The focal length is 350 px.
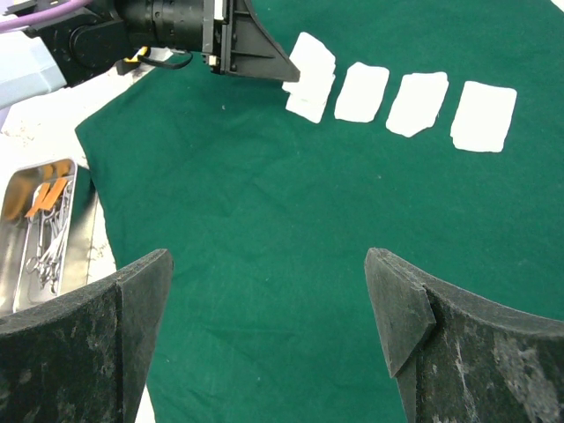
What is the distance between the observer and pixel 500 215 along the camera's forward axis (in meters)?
0.321

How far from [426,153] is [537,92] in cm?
11.7

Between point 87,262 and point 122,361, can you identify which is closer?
point 122,361

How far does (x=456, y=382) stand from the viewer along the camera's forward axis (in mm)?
75

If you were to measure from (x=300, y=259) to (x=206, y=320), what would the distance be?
0.434 ft

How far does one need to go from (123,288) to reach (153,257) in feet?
0.093

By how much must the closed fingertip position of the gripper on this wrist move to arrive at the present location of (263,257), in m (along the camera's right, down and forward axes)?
(-0.016, 0.032, 0.246)

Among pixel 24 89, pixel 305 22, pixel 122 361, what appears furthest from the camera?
pixel 305 22

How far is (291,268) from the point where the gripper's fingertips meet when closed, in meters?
0.235

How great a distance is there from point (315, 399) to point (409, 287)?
287 mm

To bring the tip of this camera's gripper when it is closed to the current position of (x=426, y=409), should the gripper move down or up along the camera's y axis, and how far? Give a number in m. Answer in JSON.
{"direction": "down", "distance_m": 0.034}

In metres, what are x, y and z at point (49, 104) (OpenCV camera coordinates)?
(-0.424, -0.197, 0.621)

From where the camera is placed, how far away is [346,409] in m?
0.325

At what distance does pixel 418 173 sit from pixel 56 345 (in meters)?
0.349

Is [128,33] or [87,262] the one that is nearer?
[128,33]

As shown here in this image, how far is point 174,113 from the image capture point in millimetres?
497

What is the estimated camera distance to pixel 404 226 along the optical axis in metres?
0.349

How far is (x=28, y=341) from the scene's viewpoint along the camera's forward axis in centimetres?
6.4

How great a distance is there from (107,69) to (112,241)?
0.767ft

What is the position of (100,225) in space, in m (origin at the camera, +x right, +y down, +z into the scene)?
(-0.263, 0.017, 0.497)

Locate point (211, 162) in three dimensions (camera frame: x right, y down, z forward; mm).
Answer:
(-94, -66, 454)

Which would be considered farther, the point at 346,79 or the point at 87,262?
the point at 87,262

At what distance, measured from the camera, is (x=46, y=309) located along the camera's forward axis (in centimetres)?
8.3

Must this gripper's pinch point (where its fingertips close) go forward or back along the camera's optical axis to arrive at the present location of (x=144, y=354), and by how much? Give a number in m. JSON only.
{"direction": "back", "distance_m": 0.033}

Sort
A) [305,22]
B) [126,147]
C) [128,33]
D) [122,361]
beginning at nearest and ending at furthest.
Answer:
[122,361]
[128,33]
[305,22]
[126,147]

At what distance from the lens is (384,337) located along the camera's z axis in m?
0.124

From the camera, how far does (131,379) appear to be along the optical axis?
4.22 inches
